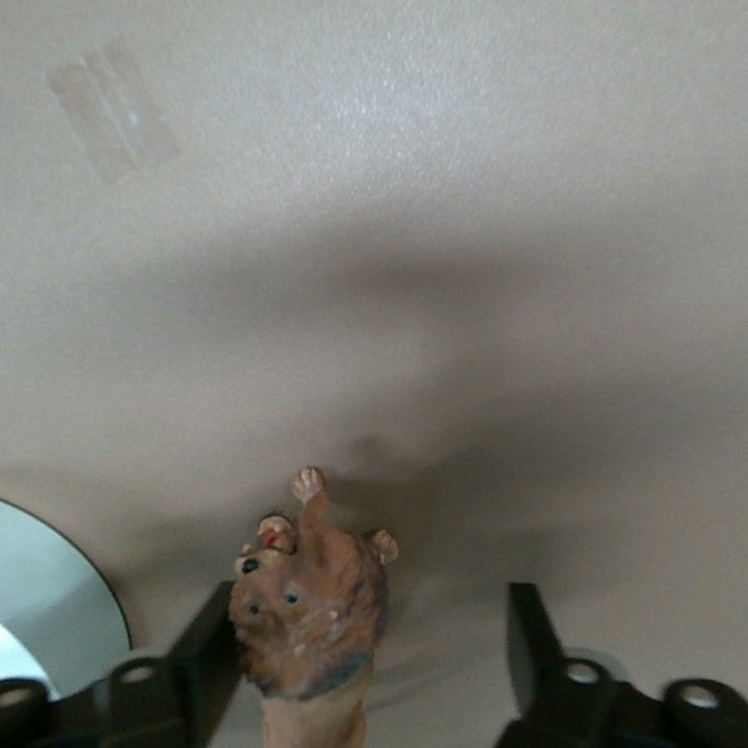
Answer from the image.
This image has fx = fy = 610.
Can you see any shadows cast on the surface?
Yes, there are soft dark shadows across the surface.
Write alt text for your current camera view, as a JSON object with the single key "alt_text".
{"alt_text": "A small lion figurine with a raised paw near a black gripper's fingers, on a beige surface beside a round pale object with a dark rim."}
how far sideways is the lion statue near (310,616) from the tool tip
In mm, please.
11 mm to the left
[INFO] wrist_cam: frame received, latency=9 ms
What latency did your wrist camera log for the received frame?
9 ms
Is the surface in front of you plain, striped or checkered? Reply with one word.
Plain
